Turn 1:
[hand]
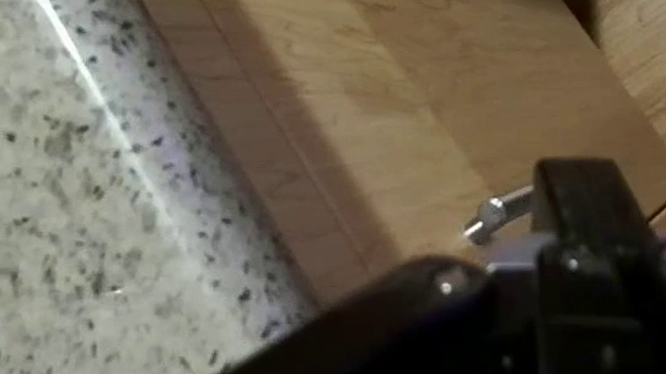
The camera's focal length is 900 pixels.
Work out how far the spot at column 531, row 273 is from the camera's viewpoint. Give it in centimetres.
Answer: 13.2 cm
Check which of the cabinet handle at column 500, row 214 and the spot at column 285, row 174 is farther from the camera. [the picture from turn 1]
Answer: the cabinet handle at column 500, row 214
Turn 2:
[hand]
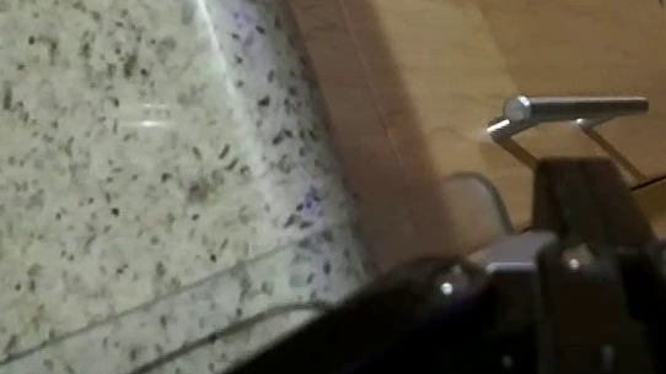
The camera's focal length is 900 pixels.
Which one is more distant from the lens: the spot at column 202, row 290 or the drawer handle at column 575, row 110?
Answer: the drawer handle at column 575, row 110
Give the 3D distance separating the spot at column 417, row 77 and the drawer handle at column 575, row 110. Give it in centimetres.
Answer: 9.4 cm
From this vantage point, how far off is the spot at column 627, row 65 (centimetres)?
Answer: 64.9 cm
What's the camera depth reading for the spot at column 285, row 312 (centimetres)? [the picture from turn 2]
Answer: 20.8 cm
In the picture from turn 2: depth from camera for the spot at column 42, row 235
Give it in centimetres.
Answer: 25.1 cm
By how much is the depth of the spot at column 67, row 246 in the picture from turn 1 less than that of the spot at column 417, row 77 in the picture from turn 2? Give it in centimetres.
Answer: 12.6 cm
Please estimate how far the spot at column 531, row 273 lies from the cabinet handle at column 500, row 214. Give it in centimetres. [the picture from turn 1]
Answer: 23.4 cm
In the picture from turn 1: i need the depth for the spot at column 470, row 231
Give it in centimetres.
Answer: 38.9 cm
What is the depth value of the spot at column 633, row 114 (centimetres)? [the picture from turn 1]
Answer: 81.1 cm
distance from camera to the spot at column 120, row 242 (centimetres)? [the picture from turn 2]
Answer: 23.5 cm
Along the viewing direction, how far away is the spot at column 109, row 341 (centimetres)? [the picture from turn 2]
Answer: 23.8 cm
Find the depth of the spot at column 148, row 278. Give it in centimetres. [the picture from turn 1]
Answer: 21.7 cm
